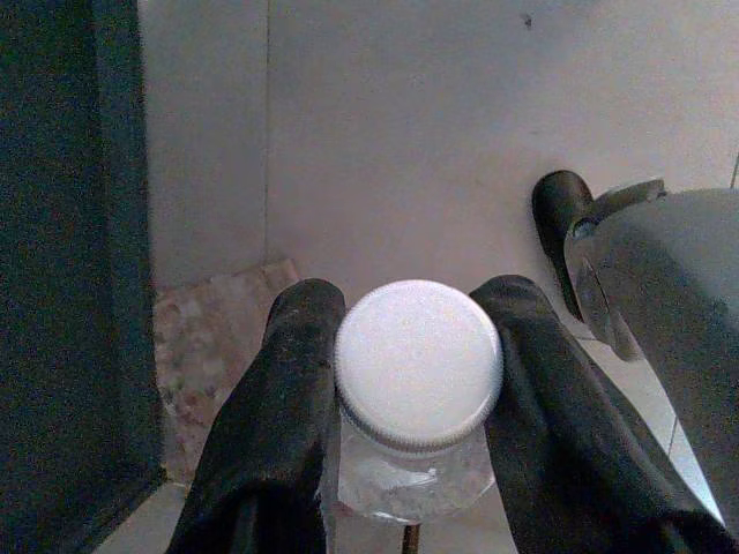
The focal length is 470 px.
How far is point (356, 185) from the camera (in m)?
0.684
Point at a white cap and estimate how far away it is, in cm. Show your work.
Pixel: (419, 357)
Opposite edges: (419, 281), (419, 451)
Apparent size = 451 - 281 = 170 px
Physical size ≈ 2.7 cm
Depth = focal length × physical size / apparent size = 470 × 2.7 / 170 = 7.5 cm
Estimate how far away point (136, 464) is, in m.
0.865
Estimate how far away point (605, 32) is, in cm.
58.4
